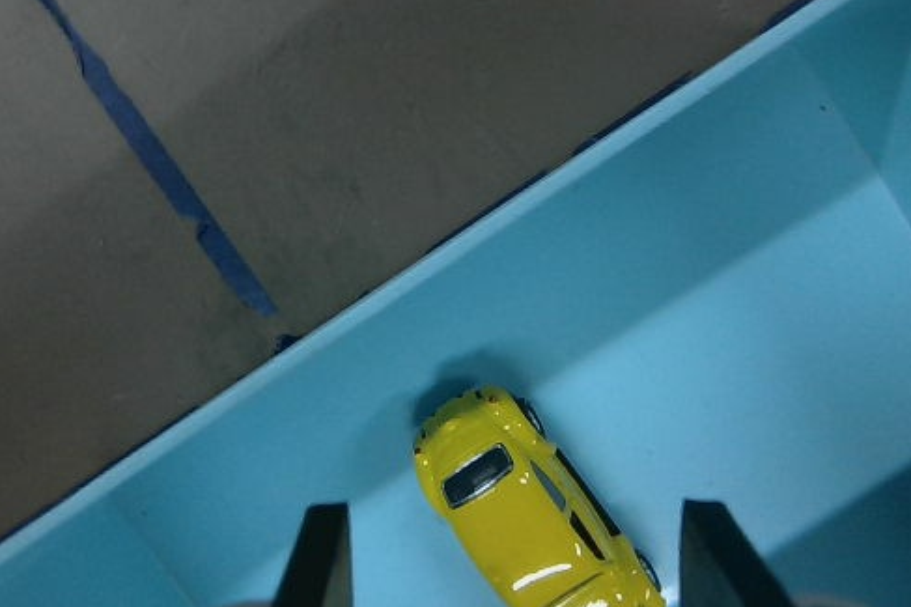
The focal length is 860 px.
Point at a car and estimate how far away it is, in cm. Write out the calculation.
Position in the image: (518, 505)
Opposite edges: (479, 567), (586, 486)
Apparent size = √((586 − 479)² + (567 − 486)²) = 134 px
Actual size ≈ 4.8 cm
Depth = focal length × actual size ÷ apparent size = 860 × 4.8 ÷ 134 = 30.8 cm
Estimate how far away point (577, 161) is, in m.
0.202
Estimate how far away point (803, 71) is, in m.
0.293
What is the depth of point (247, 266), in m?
0.319
